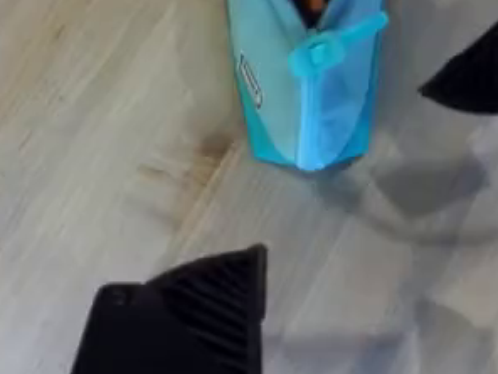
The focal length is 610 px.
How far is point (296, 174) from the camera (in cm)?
40.4
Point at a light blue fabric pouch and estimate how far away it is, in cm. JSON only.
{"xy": [301, 68], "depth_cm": 32.0}
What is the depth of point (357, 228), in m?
0.40
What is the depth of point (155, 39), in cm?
42.8
